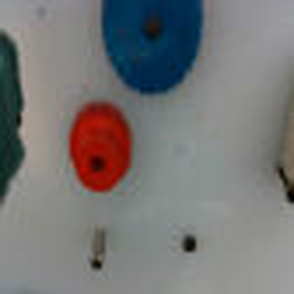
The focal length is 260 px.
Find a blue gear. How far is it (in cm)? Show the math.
Pixel: (148, 64)
Opposite edges: (106, 47), (197, 47)
Span in pixels = 197 − 106 = 91 px
Real span ≈ 8.8 cm
Depth = focal length × real span ÷ span in pixels = 260 × 8.8 ÷ 91 = 25.1 cm
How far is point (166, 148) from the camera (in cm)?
29.9
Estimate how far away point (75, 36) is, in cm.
26.6
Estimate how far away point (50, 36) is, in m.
0.270
